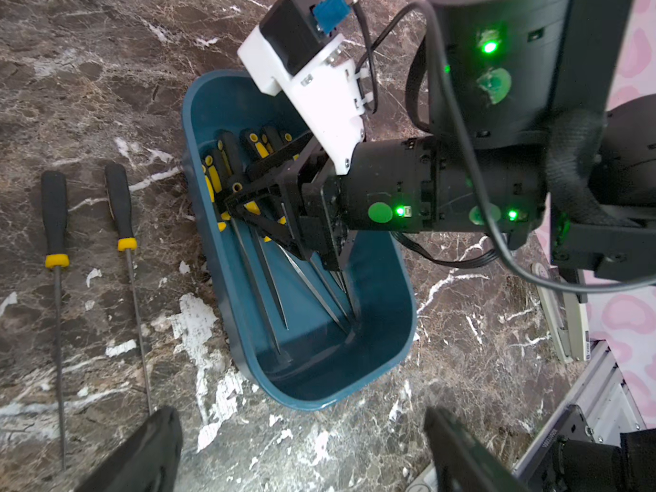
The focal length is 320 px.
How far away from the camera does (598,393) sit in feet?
1.908

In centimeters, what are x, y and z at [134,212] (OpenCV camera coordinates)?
(-15.2, -2.5, 23.8)

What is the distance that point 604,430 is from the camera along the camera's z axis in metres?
0.556

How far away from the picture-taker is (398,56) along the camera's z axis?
0.539 meters

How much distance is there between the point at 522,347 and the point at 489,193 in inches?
16.25

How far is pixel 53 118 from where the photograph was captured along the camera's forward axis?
0.732ft

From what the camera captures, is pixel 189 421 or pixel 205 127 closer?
pixel 189 421

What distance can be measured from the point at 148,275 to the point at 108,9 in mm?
234

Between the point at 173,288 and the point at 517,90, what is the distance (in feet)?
0.786

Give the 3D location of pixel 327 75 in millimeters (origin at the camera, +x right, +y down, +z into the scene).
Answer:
(-1, -92, 185)

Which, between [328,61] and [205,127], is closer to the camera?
[328,61]

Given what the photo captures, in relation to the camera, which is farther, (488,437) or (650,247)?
(488,437)

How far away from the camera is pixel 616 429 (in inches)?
22.77

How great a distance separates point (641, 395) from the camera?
0.650m

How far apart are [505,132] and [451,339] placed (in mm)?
316

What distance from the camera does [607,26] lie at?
0.390ft

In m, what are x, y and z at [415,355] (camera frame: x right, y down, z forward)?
(0.096, 0.114, 0.369)

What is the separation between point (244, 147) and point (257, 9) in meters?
0.194

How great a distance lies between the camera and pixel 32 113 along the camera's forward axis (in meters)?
0.216

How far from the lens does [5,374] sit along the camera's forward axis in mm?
173

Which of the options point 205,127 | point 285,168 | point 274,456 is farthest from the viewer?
point 205,127

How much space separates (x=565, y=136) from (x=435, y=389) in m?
0.301

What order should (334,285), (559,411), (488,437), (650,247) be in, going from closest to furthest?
(650,247)
(334,285)
(488,437)
(559,411)
